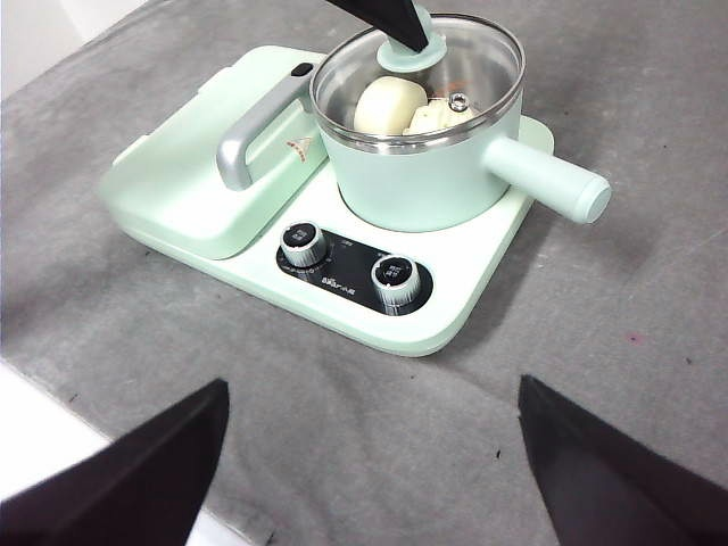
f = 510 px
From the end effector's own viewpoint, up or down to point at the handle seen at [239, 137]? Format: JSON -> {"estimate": "up"}
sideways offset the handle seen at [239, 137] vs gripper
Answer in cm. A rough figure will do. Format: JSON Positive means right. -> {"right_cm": -11}
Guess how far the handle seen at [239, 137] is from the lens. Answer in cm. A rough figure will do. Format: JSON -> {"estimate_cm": 41}
